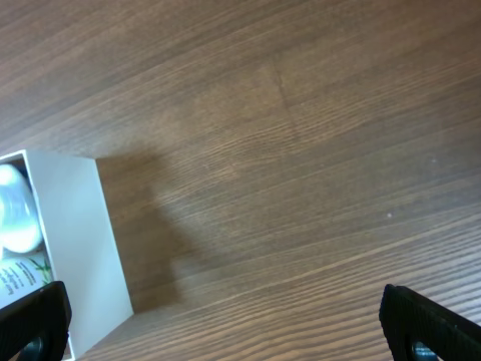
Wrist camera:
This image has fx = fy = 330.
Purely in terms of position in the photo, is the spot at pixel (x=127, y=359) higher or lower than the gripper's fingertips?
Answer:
lower
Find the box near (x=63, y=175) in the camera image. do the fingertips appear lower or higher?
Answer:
lower
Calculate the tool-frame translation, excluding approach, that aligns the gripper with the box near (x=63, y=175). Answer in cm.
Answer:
16.8 centimetres to the left, 5.7 centimetres down
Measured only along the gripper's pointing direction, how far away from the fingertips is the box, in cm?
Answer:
21.6 centimetres
